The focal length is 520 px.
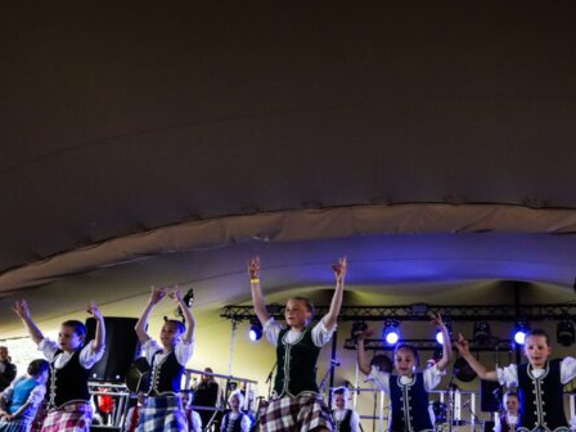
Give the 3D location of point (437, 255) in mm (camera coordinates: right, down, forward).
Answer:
(3249, 840, 10822)

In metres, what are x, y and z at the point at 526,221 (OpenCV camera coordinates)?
(1.86, 0.04, 3.81)

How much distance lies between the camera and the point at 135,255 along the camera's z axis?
487cm

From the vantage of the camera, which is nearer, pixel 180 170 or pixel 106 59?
pixel 106 59

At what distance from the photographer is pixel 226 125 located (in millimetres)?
3566

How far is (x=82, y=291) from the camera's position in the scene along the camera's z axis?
9988 millimetres

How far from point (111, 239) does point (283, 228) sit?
1.44 metres

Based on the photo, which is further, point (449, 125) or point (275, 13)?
point (449, 125)

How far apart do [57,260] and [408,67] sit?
339 cm

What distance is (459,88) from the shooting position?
3.02 m

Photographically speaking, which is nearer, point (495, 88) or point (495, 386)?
point (495, 88)

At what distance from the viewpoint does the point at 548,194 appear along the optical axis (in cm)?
355

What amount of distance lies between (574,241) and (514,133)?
6496mm

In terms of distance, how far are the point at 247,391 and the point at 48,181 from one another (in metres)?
12.0

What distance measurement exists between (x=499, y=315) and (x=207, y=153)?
38.6 ft

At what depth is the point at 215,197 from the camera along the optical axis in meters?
4.25

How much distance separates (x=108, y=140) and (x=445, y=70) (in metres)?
2.20

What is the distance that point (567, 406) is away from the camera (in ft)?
46.4

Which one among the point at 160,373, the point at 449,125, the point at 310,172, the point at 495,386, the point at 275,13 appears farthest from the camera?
the point at 495,386

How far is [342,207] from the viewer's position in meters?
4.20

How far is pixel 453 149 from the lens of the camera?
3486mm

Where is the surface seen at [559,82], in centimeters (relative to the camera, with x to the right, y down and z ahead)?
(153, -75, 278)

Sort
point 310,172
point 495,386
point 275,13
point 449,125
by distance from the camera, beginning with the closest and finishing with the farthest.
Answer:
point 275,13
point 449,125
point 310,172
point 495,386
